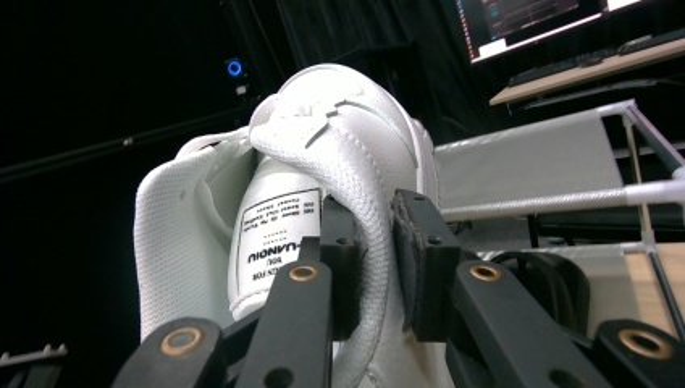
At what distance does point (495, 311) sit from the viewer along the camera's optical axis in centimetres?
6.0

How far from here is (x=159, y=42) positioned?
1336 millimetres

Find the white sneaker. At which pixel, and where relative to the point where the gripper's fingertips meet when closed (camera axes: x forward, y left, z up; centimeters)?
(323,177), offset (-1.5, 1.4, 1.3)

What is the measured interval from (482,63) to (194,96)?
1461mm

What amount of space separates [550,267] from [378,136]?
1.120 feet

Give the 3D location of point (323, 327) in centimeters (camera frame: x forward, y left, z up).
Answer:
(5.7, 0.3, -2.1)

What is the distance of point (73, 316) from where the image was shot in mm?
1048

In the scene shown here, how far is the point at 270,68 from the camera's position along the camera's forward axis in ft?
5.538

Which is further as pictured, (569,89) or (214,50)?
(214,50)

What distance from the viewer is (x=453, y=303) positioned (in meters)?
0.074

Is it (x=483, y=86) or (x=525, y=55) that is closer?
(x=525, y=55)

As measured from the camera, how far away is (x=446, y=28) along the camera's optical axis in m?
2.045

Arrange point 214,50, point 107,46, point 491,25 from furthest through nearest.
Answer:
point 491,25 > point 214,50 > point 107,46

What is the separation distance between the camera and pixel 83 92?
44.18 inches

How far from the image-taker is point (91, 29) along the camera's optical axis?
1.159 meters

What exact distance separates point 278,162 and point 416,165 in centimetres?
6.9

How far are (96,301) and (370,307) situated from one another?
1.315 m

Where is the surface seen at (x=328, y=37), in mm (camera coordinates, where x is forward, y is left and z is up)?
(2479, 88, 1115)
